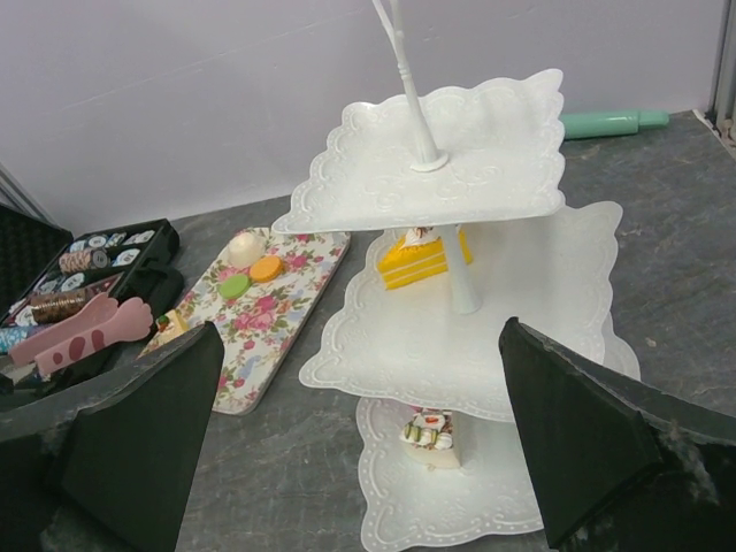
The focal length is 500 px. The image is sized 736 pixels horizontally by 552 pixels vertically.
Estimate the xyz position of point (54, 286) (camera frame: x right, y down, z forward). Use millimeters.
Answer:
(-484, 17, 760)

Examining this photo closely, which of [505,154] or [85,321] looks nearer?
[505,154]

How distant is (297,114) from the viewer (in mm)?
772

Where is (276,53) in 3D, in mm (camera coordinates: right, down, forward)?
(-131, -320, 712)

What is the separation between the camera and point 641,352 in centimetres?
43.7

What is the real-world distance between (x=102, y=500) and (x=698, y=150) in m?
0.709

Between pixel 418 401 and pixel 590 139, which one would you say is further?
pixel 590 139

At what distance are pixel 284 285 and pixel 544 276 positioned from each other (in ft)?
1.269

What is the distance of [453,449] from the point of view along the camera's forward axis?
399 mm

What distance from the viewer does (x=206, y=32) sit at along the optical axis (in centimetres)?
70.6

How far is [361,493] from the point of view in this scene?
426mm

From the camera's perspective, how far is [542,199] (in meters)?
0.228

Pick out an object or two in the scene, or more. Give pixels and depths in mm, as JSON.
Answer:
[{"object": "yellow cake", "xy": [412, 260], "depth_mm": 394}, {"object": "cream cake", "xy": [430, 430], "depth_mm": 404}, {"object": "white three-tier stand", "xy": [457, 173], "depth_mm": 274}]

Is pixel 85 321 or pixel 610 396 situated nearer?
pixel 610 396

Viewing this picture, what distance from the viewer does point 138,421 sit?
91 millimetres

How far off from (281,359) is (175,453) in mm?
458

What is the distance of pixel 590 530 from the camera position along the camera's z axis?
0.315ft

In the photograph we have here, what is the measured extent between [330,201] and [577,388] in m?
0.204
